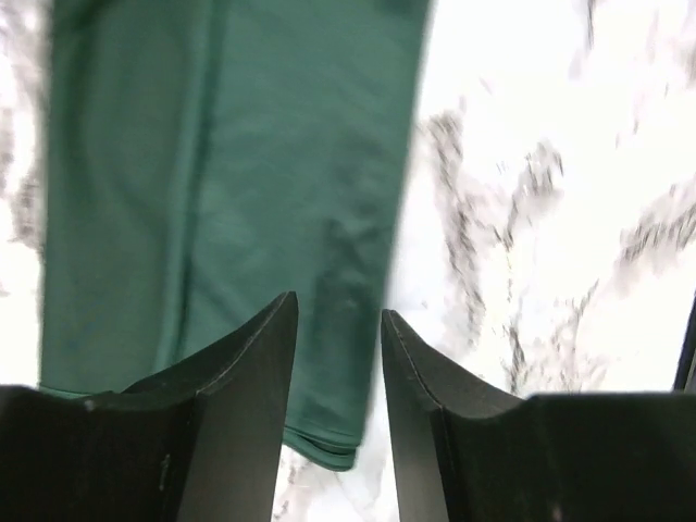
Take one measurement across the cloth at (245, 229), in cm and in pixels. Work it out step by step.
True span ~ 16.5 cm
Endpoints: (48, 223), (392, 235)
Span in the image = sqrt((392 - 48)**2 + (235 - 223)**2) = 344 px
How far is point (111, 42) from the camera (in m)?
0.187
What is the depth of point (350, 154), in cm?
18.1
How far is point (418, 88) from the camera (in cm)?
17.9
